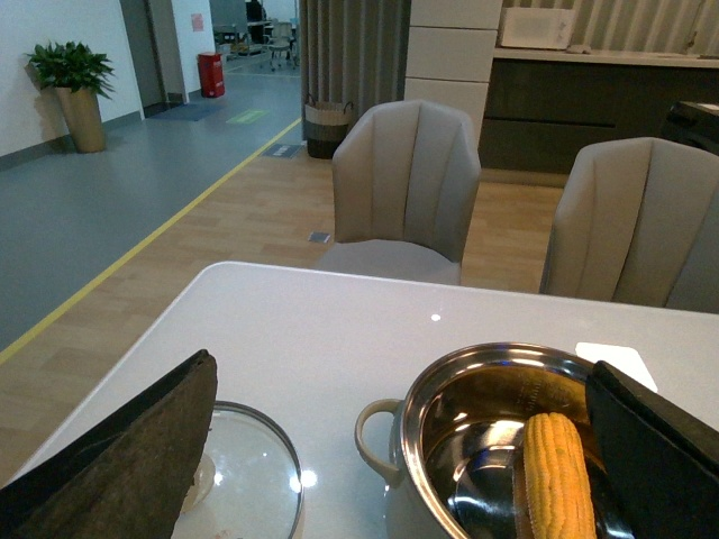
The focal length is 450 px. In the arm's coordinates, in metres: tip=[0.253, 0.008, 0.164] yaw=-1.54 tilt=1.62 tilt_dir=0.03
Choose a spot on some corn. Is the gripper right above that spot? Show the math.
Corn: at (558, 475)
Going straight down, the gripper lands: below the image
Offset right in the image ≈ 0.155 m
Offset up in the image ≈ 0.157 m
Image right, in the arm's axes = (cos(yaw), sin(yaw)) = (cos(-1.54), sin(-1.54)) = (0.031, -1.000)
Image up, in the arm's axes = (-sin(yaw), cos(yaw)) = (1.000, 0.031)
Move = offset right · image right + offset up · image up = 0.155 · (0.031, -1.000) + 0.157 · (1.000, 0.031) = (0.162, -0.150) m
Goal = tip + move = (0.253, 0.008) + (0.162, -0.150) = (0.415, -0.142) m
Distance to move = √(0.162² + (-0.150)²) = 0.221 m
Lined up (within 0.02 m)? 0.221 ≥ 0.02, so no
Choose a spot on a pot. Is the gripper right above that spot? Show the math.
Pot: at (449, 444)
Going straight down, the gripper lands: below the image
Offset right in the image ≈ 0.087 m
Offset up in the image ≈ 0.225 m
Image right, in the arm's axes = (cos(yaw), sin(yaw)) = (cos(-1.54), sin(-1.54)) = (0.031, -1.000)
Image up, in the arm's axes = (-sin(yaw), cos(yaw)) = (1.000, 0.031)
Move = offset right · image right + offset up · image up = 0.087 · (0.031, -1.000) + 0.225 · (1.000, 0.031) = (0.228, -0.080) m
Goal = tip + move = (0.253, 0.008) + (0.228, -0.080) = (0.481, -0.072) m
Distance to move = √(0.228² + (-0.080)²) = 0.242 m
Lined up (within 0.02 m)? 0.242 ≥ 0.02, so no
